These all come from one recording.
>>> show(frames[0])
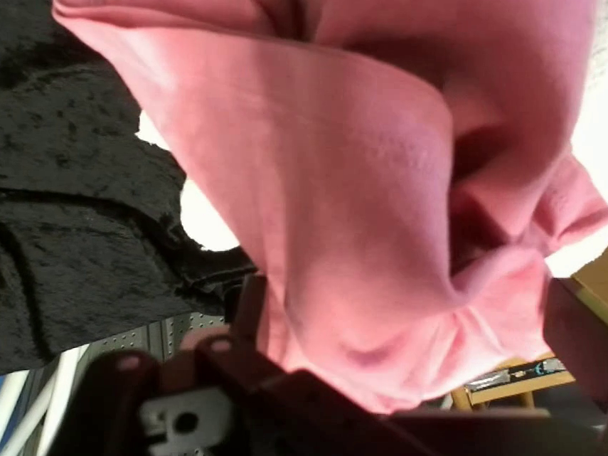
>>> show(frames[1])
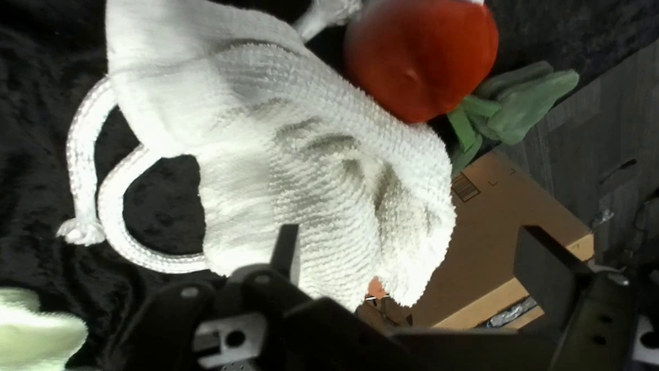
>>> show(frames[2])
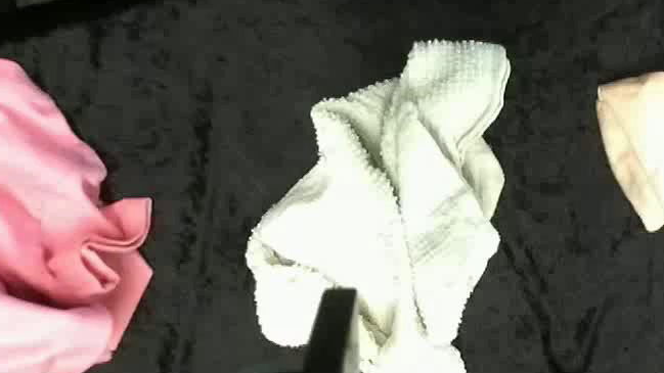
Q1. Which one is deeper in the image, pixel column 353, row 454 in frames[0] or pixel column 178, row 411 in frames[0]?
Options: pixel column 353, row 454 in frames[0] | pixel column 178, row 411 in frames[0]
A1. pixel column 178, row 411 in frames[0]

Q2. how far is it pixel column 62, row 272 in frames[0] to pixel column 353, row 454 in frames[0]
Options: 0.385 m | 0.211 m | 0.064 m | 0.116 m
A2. 0.385 m

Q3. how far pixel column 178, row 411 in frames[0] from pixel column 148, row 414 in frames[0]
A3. 0.010 m

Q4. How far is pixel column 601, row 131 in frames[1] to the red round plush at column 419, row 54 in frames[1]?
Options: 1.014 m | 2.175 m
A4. 2.175 m

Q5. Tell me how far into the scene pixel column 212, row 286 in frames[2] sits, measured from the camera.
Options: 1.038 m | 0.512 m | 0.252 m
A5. 0.512 m

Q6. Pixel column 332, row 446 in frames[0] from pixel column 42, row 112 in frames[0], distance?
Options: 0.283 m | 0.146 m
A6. 0.283 m

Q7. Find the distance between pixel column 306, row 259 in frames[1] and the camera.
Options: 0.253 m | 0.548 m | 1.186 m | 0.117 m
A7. 0.253 m

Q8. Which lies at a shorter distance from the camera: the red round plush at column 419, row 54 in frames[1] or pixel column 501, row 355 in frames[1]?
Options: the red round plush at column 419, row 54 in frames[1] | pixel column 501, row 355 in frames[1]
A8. pixel column 501, row 355 in frames[1]

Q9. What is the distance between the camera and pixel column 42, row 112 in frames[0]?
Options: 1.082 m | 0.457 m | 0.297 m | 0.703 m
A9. 0.297 m

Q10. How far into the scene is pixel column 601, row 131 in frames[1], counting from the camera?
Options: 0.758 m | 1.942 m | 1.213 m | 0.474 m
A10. 1.942 m

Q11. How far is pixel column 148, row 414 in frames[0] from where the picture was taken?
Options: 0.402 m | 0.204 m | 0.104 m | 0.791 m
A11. 0.104 m

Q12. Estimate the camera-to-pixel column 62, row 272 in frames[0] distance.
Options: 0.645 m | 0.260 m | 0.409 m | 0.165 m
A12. 0.409 m

